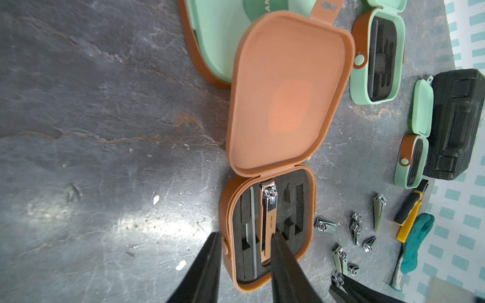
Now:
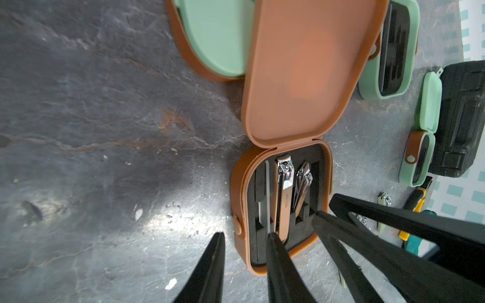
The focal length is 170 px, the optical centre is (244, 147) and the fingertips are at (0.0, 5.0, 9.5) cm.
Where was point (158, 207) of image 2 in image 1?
[172, 195]
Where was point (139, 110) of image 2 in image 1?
[159, 111]
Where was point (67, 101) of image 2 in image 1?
[105, 103]
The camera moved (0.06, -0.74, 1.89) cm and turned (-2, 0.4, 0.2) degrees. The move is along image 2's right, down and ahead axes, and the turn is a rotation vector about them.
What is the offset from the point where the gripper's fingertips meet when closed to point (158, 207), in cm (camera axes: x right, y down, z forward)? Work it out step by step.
Same point in image 1: (172, 195)
Lens distortion: small
Corrected for the turn = (172, 195) rotated by (2, -0.4, -0.2) degrees = (171, 189)
Parallax in y = 189 − 207 = -18 px
Pixels from centre = 189 − 147 = 42 px
Depth = (focal length × move down − pixels from centre × move ahead) / parallax = (170 × (-0.74) − 42 × 1.89) / (-18) = (-125.8 − 79.38) / (-18) = -205.18 / (-18) = 11.4 cm
Right of the camera ≈ -5.8 cm
Down from the camera ≈ 3.8 cm
Offset = (right, down, depth) − fingertips = (-5.8, 3.8, 11.4) − (0.0, 5.0, 9.5) = (-5.8, -1.2, 1.9) cm
Between the fingers? no
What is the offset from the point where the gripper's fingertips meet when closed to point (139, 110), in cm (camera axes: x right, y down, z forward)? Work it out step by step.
Same point in image 1: (159, 111)
Lens distortion: small
Corrected for the turn = (159, 111) rotated by (2, -0.4, -0.2) degrees = (157, 105)
Parallax in x = 157 − 139 = 18 px
Pixels from centre = 157 − 244 = -87 px
Depth = (focal length × move right − pixels from centre × move ahead) / parallax = (170 × 0.06 − (-87) × 1.89) / 18 = (10.2 − (-164.43)) / 18 = 174.63 / 18 = 9.7 cm
Right of the camera = (x − centre x) × depth / focal length = (139 − 244) × 9.7 / 170 = -6.0 cm
Down from the camera = (y − centre y) × depth / focal length = (110 − 147) × 9.7 / 170 = -2.1 cm
Offset = (right, down, depth) − fingertips = (-6.0, -2.1, 9.7) − (0.0, 5.0, 9.5) = (-6.0, -7.1, 0.2) cm
Between the fingers? no
